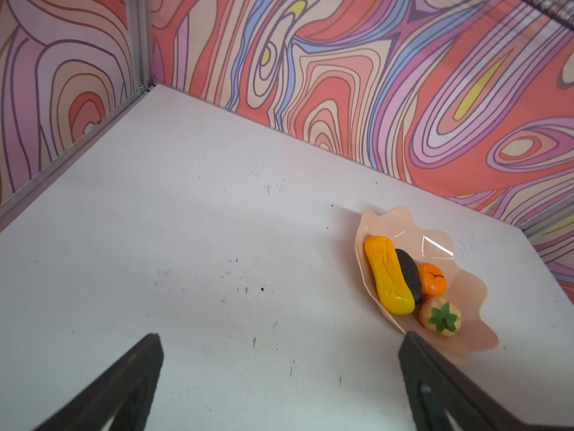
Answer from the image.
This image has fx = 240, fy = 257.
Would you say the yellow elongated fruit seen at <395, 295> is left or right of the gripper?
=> right
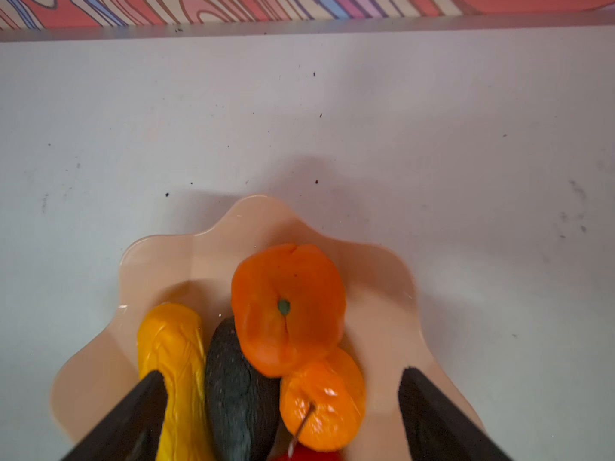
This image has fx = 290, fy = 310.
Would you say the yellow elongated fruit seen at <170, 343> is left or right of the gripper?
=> left
